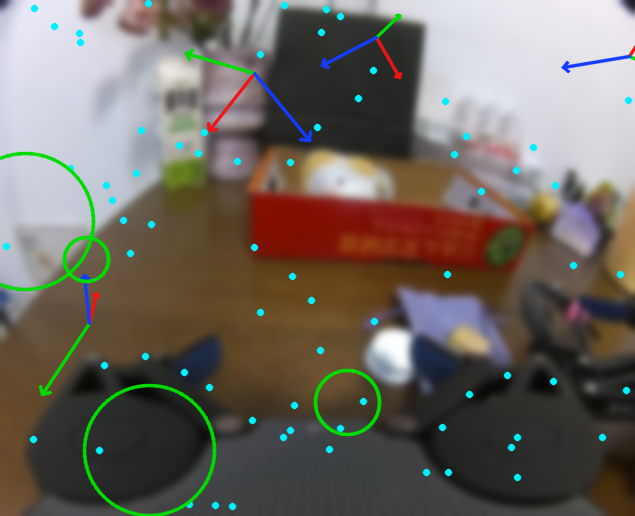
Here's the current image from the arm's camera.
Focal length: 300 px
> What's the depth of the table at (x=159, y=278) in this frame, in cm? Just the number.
25.6
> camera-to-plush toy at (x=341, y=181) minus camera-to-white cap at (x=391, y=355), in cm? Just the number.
9.2
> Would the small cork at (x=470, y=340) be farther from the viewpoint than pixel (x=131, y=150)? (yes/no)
no
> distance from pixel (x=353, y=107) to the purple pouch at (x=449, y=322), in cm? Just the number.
38.5
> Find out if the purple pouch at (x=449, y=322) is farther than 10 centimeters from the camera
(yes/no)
yes
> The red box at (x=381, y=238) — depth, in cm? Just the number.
28.4
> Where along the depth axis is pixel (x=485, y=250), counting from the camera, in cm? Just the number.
29.7
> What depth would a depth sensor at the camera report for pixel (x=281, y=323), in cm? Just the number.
22.4
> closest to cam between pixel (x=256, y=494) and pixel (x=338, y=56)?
pixel (x=256, y=494)
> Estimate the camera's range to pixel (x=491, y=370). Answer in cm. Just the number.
8.0
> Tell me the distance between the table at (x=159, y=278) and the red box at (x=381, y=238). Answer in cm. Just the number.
21.9
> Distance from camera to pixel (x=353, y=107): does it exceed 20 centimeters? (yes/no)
yes
